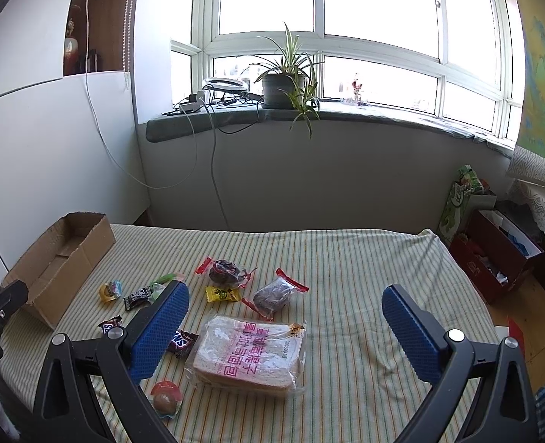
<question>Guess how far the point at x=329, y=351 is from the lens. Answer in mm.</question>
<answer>231</answer>
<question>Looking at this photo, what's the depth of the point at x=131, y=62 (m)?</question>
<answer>0.544</answer>
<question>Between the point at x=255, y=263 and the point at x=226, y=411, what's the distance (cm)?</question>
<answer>23.1</answer>
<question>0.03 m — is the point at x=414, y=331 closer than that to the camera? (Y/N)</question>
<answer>N</answer>
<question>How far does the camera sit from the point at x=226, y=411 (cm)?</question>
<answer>17.2</answer>
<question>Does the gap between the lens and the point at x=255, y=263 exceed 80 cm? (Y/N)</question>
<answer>N</answer>
